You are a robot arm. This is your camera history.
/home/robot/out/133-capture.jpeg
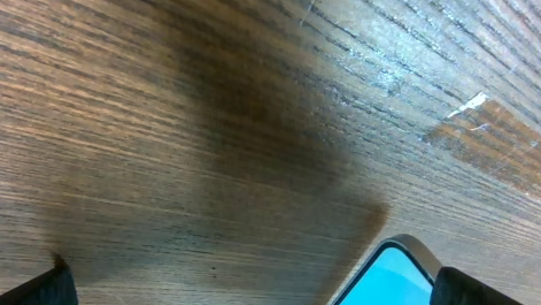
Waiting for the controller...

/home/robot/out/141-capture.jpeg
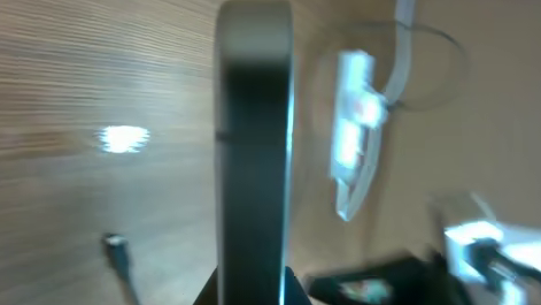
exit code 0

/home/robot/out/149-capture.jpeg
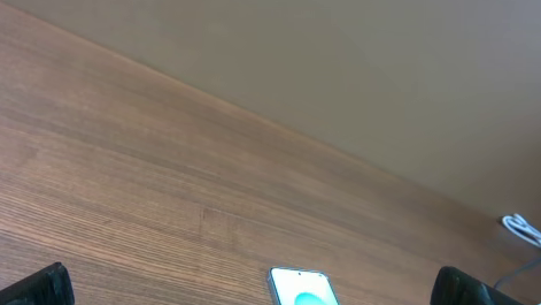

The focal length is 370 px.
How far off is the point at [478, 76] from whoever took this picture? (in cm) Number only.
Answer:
65.3
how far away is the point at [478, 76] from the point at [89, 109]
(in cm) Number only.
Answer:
62.0
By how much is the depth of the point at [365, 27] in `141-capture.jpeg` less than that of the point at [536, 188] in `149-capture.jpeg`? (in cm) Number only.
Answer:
20.4
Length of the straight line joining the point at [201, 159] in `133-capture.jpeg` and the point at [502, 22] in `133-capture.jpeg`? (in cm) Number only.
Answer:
6.8
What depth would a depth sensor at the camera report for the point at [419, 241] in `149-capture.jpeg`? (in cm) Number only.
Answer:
57.5
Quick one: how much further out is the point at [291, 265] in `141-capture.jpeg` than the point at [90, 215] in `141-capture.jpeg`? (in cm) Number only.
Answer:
29.5
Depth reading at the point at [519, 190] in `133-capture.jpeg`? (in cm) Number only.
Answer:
13.2
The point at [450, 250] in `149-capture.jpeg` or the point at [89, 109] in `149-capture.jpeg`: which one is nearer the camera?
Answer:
point at [89, 109] in `149-capture.jpeg`
